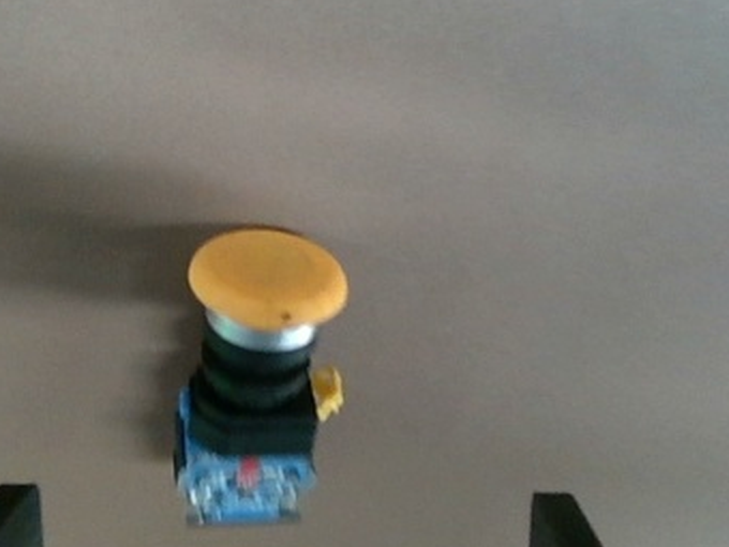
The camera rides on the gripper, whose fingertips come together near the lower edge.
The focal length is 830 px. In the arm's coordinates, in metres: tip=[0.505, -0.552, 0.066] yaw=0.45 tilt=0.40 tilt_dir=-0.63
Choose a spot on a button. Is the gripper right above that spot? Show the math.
Button: pixel (254, 380)
Going straight down, the gripper lands at: (260, 402)
Gap right in the picture ≈ -0.002 m
Gap up in the picture ≈ 0.008 m
Picture right, in the arm's axes = (cos(yaw), sin(yaw)) = (cos(0.45), sin(0.45)) = (0.900, 0.435)
Picture up, in the arm's axes = (-sin(yaw), cos(yaw)) = (-0.435, 0.900)
Move = gap right · picture right + gap up · picture up = -0.002 · (0.900, 0.435) + 0.008 · (-0.435, 0.900) = (-0.005, 0.006) m
Goal = tip + move = (0.505, -0.552) + (-0.005, 0.006) = (0.500, -0.546) m
Distance to move = √((-0.005)² + 0.006²) = 0.008 m
Lined up (within 0.02 m)? 0.008 < 0.02, so yes
